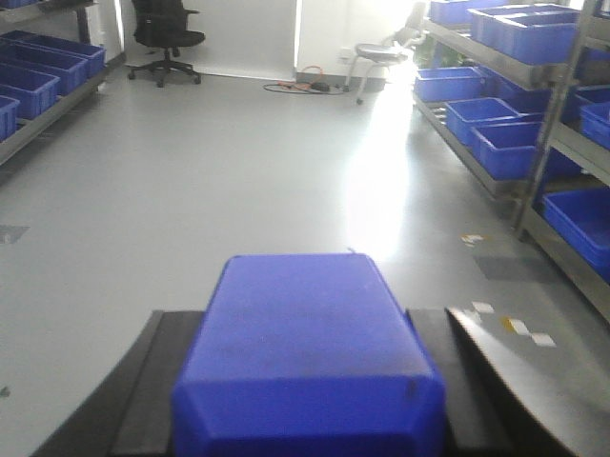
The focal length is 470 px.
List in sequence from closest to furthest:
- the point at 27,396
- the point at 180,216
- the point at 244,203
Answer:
the point at 27,396
the point at 180,216
the point at 244,203

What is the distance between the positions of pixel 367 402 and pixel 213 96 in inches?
158.36

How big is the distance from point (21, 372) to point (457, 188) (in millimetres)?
2192

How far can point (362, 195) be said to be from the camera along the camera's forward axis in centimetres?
247.9

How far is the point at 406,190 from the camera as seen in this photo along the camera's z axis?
256.8cm

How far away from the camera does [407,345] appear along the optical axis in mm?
81

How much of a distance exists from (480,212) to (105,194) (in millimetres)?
1851

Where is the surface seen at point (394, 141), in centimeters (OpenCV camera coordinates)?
(59.7, -49.2, 326.0)

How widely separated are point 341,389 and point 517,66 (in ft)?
7.632

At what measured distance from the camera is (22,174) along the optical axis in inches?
92.08

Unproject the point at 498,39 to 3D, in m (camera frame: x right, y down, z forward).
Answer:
(0.911, -0.831, 2.278)

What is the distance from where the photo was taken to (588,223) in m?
1.859

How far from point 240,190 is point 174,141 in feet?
2.571

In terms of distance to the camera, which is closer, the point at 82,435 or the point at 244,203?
the point at 82,435

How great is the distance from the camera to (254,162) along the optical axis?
2757 millimetres

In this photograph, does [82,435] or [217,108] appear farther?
[217,108]

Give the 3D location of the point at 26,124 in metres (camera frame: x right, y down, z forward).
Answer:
(-1.398, -0.437, 2.343)

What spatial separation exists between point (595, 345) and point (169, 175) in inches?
79.92

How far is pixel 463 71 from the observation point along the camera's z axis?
347.7cm

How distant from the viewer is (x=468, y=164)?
2489 mm

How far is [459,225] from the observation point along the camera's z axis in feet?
7.456

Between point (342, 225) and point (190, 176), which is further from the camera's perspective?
point (190, 176)

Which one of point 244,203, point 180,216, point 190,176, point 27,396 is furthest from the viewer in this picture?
point 190,176
